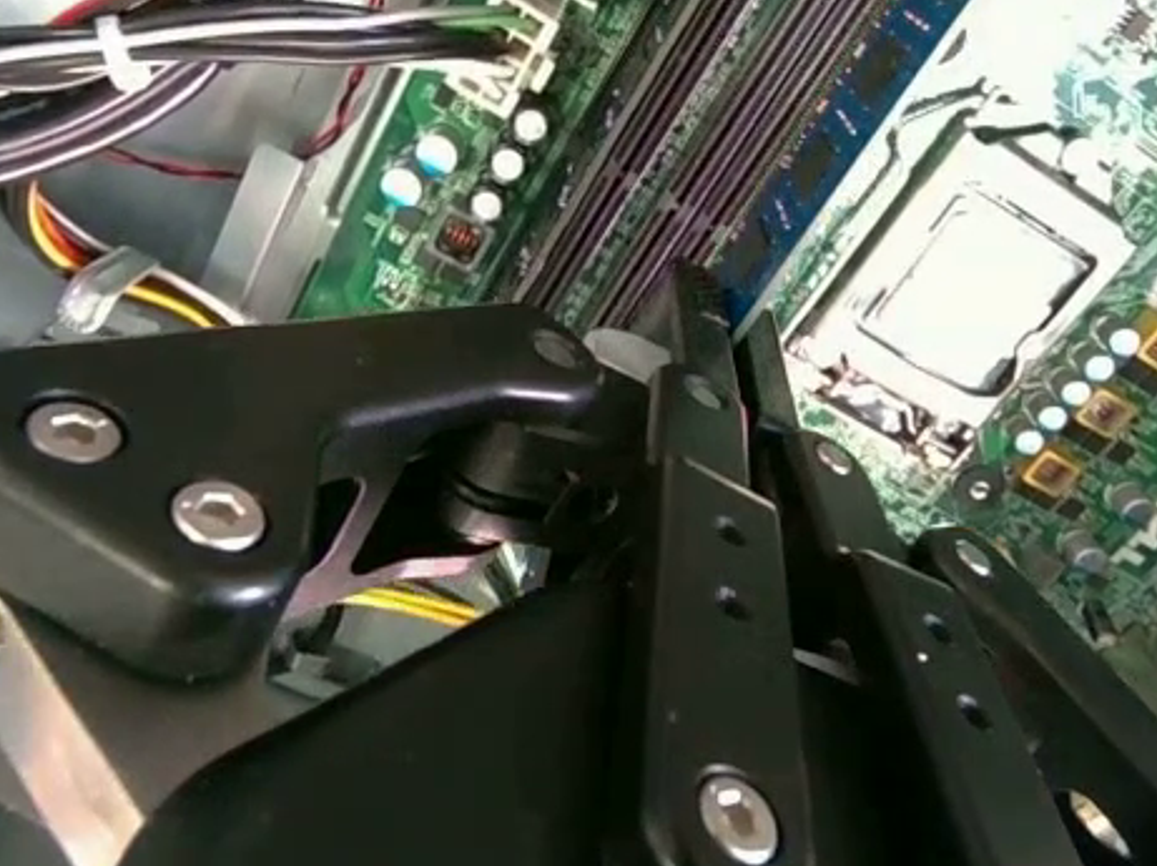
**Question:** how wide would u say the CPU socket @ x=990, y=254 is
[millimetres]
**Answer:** 64 millimetres

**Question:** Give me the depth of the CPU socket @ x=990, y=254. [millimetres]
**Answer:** 200 millimetres

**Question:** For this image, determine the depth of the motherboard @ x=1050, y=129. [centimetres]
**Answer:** 19.1 centimetres

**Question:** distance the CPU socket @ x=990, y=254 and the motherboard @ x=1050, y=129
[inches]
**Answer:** 1.0 inches

